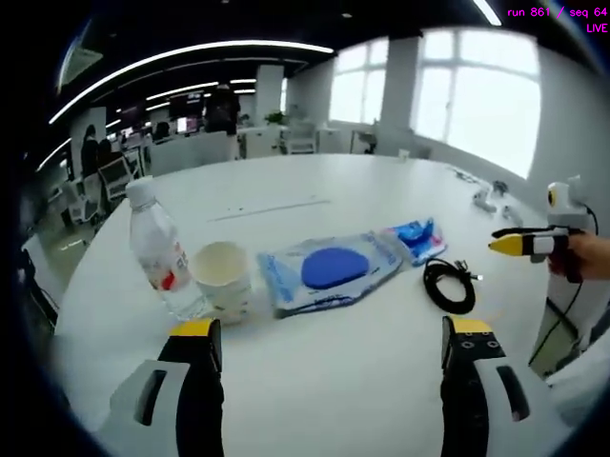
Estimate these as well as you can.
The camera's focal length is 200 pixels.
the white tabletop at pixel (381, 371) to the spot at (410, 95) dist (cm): 305.8
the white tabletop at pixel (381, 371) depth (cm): 17.8
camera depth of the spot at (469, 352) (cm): 6.1
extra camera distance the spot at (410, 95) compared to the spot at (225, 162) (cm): 125.9
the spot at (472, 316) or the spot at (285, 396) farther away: spot at (472, 316)
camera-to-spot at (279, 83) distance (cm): 425.5
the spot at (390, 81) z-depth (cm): 230.3
